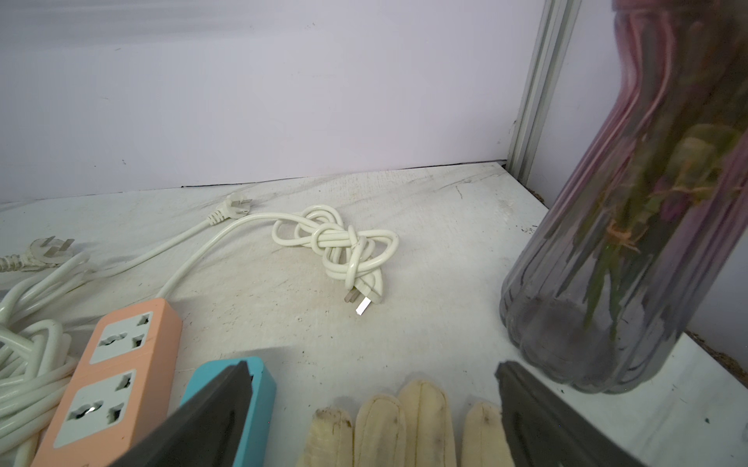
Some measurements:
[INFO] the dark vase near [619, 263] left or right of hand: right
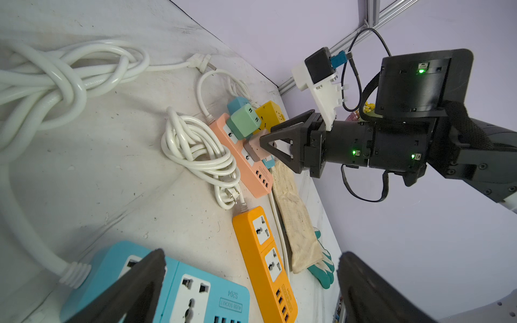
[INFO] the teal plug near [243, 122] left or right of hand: left
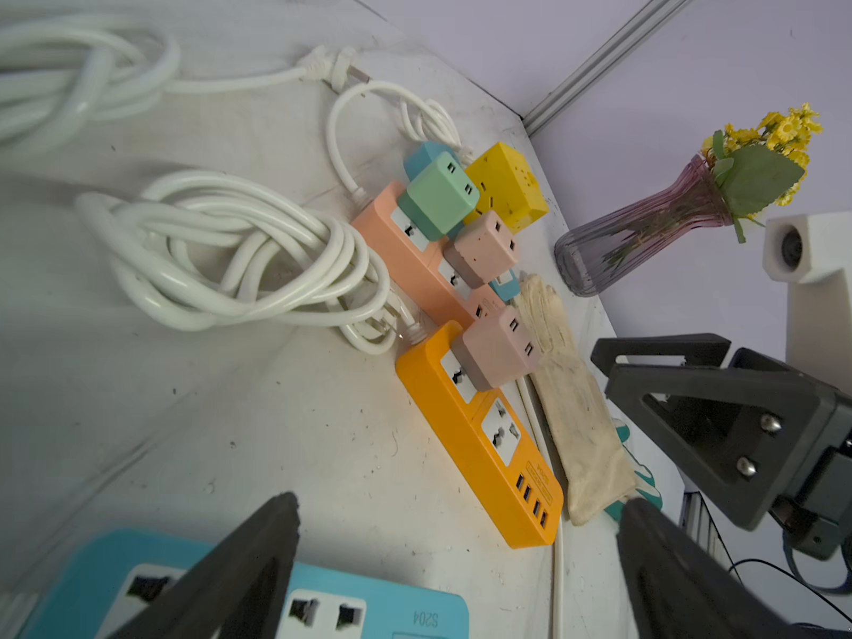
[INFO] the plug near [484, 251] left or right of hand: right
